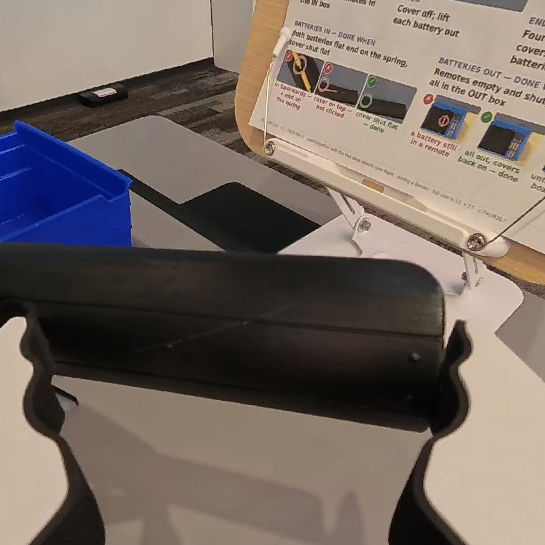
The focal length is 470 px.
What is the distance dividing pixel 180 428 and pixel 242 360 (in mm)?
264

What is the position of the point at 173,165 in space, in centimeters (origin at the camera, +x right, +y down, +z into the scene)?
(-14.7, -15.1, 69.9)

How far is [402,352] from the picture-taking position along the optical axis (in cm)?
10.7

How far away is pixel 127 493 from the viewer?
0.306m

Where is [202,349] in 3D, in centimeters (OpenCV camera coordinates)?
(-1.8, 2.0, 11.8)

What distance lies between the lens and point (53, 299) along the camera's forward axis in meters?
0.130

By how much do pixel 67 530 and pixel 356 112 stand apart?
365 mm

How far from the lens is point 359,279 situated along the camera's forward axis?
0.115 meters

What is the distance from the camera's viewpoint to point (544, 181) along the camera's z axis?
0.996ft

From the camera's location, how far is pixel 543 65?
0.992 ft

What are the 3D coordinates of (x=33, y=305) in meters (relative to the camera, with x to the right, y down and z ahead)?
(-0.070, 0.010, 0.132)

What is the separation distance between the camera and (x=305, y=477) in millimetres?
323

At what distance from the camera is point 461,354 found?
0.356ft

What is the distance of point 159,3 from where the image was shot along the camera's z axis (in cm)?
318.2
